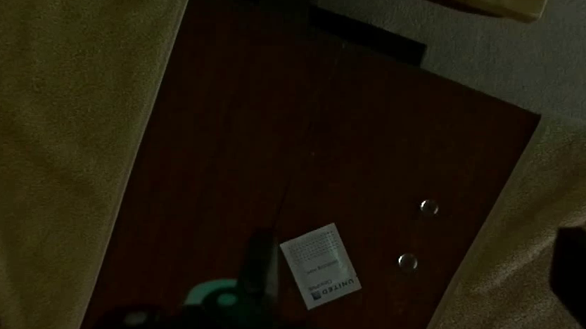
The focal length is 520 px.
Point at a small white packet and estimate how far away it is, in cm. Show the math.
Location: (315, 253)
Edges: (306, 233), (334, 298)
Apparent size = sqrt((334 - 306)^2 + (298 - 233)^2) = 71 px
Actual size: about 7.9 cm
Distance from the camera = focal length * actual size / apparent size = 520 * 7.9 / 71 = 57.9 cm
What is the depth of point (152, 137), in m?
0.546
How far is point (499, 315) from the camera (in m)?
0.568
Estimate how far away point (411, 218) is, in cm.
55.9
